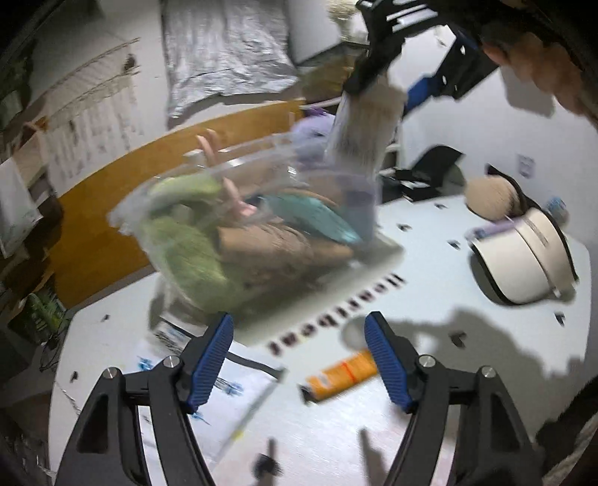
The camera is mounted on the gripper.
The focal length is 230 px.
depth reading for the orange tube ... 0.205 m.
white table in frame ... Yes.
